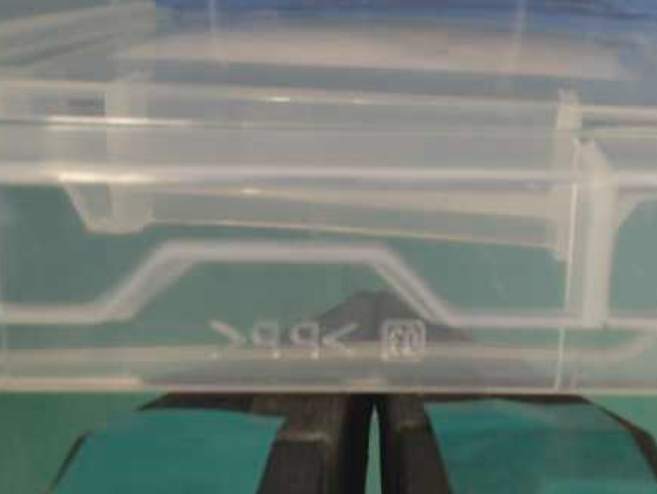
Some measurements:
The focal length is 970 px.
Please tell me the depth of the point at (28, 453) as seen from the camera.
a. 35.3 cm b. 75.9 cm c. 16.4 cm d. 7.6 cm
a.
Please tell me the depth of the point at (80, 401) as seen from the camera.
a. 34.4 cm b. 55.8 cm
a.
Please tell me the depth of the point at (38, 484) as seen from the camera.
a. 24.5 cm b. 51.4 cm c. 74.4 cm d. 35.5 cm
d.
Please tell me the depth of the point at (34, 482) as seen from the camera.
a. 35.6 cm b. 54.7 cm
a.
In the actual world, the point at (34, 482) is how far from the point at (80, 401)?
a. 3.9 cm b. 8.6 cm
a.
